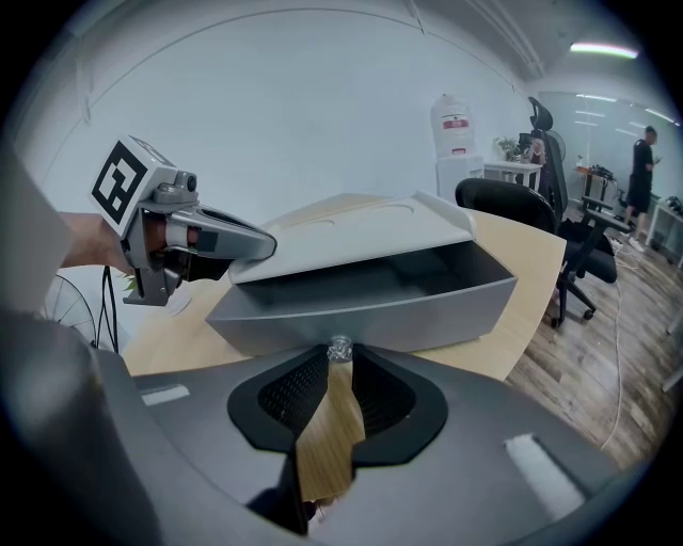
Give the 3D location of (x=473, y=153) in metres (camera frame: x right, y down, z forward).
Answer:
(0.968, -0.863, 0.841)

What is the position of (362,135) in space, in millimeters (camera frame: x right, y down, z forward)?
(118, -806, 809)

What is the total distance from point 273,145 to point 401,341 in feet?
3.226

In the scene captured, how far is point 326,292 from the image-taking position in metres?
0.185

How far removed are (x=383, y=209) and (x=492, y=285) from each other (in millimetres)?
156

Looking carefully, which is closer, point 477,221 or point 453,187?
point 477,221

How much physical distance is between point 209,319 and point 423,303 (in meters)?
0.183

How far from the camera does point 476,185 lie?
1.495 feet

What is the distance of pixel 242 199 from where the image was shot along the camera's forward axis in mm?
738

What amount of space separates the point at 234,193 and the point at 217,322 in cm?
86.1

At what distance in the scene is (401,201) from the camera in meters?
0.215

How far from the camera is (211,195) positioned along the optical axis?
0.661 meters

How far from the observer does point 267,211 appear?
32.09 inches

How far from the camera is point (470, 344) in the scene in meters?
0.103

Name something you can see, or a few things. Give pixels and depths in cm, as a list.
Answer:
- box (351, 230): 17.1 cm
- grey drawer (374, 310): 10.2 cm

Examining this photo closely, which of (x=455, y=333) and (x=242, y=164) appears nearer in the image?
(x=455, y=333)

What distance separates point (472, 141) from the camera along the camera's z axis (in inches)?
31.31

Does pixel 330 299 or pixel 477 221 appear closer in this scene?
pixel 330 299
